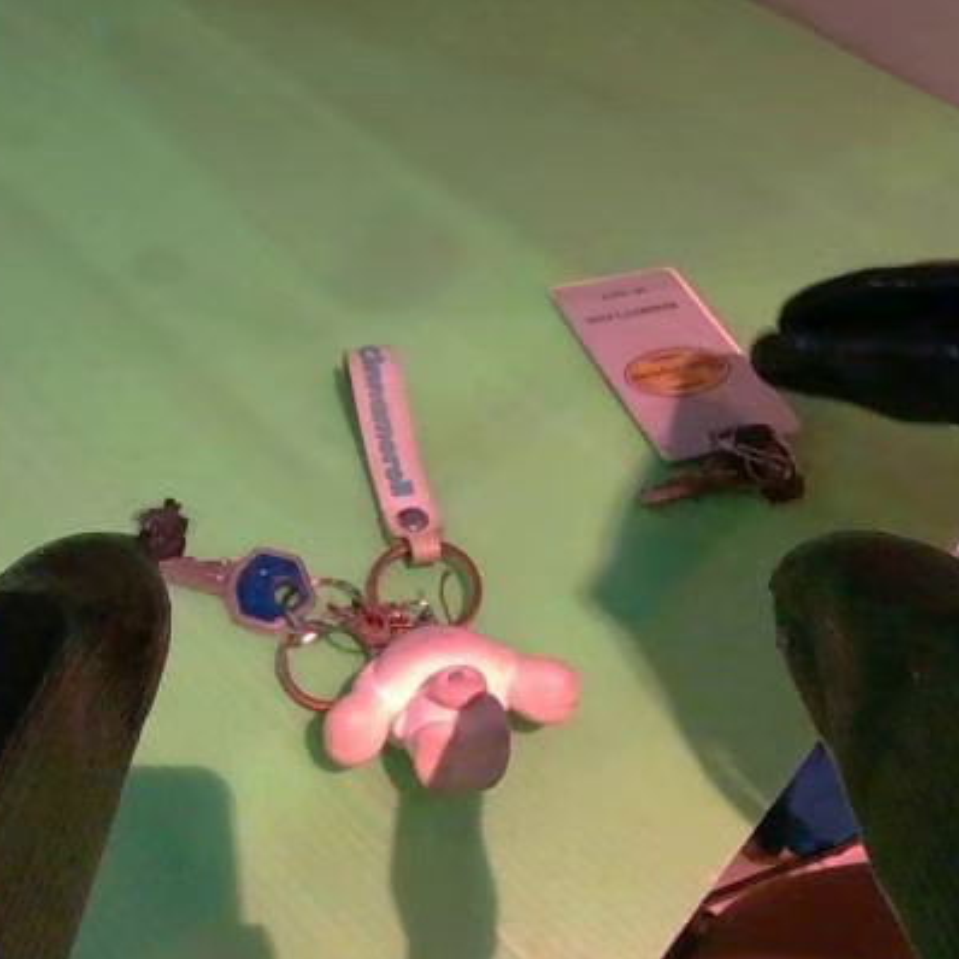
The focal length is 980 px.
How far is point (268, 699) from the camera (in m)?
0.231
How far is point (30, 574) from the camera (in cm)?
8.4
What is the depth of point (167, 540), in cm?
25.1
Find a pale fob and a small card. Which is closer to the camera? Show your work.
Pale fob: at (442, 690), depth ≈ 21.1 cm
Small card: at (671, 360), depth ≈ 32.6 cm
Depths: 21.1 < 32.6
Answer: pale fob
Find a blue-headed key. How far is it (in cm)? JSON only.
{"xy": [263, 586], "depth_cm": 24.7}
